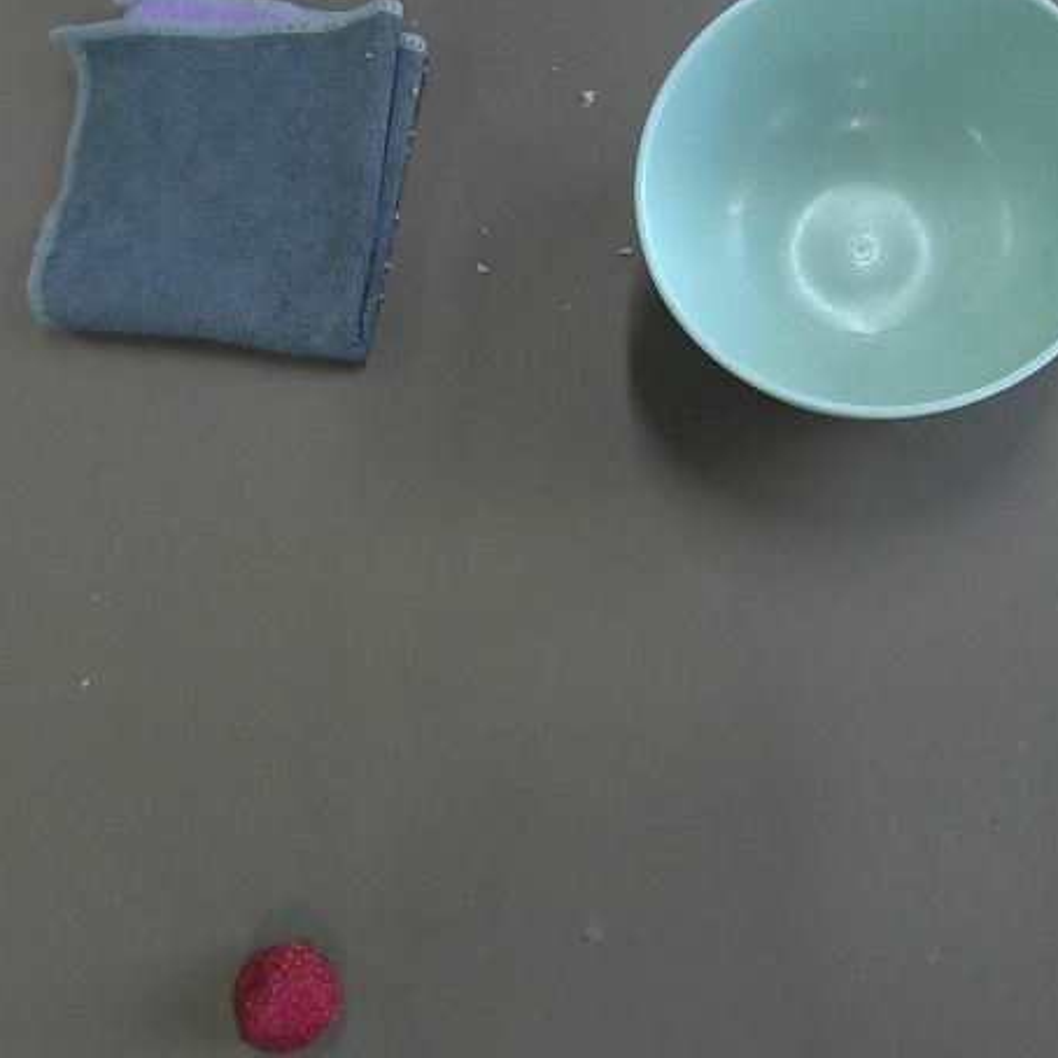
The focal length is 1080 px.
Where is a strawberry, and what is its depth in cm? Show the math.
Pixel: (287, 993)
Opposite edges: (234, 1009), (338, 986)
Apparent size = sqrt((338 - 234)^2 + (1009 - 986)^2) = 107 px
True size: about 3.0 cm
Distance = focal length * true size / apparent size = 1080 * 3.0 / 107 = 30.3 cm
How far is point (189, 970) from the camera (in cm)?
34.7
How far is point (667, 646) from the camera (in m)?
0.340
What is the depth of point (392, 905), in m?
0.341
